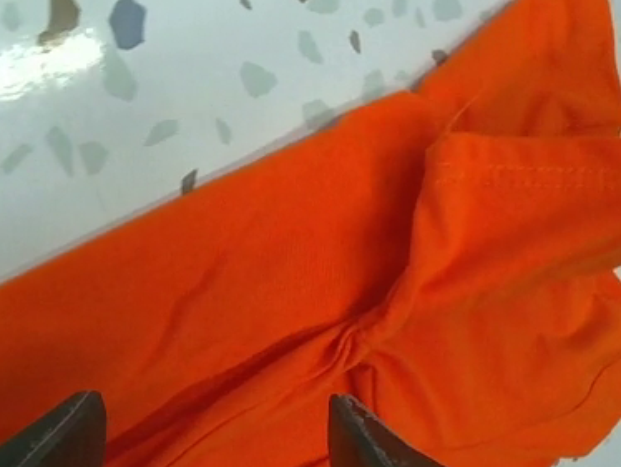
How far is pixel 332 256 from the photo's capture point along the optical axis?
0.25 meters

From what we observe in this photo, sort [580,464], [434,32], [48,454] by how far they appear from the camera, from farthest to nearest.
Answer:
[580,464] → [434,32] → [48,454]

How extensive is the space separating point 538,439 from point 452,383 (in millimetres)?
87

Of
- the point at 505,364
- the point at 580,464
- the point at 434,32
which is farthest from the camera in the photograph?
the point at 580,464

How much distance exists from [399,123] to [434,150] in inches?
1.04

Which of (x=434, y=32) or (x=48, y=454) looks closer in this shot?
(x=48, y=454)

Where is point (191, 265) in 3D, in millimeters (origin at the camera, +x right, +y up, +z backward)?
(-39, -10, -210)

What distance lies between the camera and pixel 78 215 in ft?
0.62

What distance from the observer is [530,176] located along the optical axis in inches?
9.84

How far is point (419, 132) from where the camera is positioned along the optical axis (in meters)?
0.27

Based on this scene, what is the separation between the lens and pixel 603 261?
0.26 m

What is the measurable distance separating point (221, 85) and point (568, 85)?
19.0 centimetres

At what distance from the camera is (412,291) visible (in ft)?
0.82

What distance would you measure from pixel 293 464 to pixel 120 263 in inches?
4.20

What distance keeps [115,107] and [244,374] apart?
98 millimetres

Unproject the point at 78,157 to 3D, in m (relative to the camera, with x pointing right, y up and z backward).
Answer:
(-0.069, 0.023, -0.190)

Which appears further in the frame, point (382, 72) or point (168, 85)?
point (382, 72)

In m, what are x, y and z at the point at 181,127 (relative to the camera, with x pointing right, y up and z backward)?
(-0.042, 0.035, -0.213)

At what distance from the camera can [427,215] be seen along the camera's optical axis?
24.8cm

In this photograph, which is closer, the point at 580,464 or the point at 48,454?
the point at 48,454

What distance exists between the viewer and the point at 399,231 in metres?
0.27

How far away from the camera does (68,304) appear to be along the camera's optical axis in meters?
0.18

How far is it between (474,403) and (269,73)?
0.579ft
